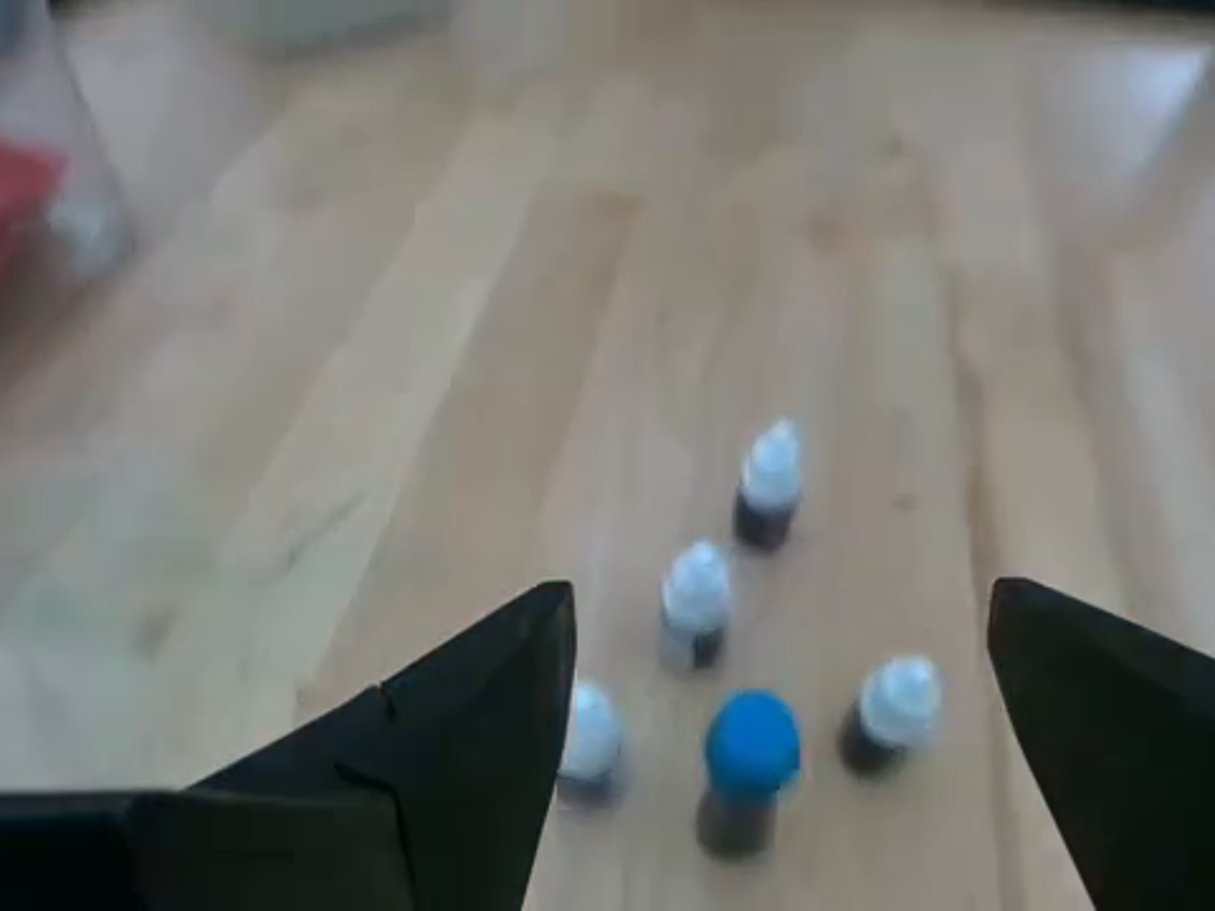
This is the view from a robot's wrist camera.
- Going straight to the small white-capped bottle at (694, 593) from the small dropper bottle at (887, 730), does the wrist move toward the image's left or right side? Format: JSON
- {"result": "left"}
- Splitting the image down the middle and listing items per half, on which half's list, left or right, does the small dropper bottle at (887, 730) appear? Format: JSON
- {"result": "right"}
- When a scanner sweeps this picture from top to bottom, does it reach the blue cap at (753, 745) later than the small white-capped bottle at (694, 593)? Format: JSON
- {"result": "yes"}
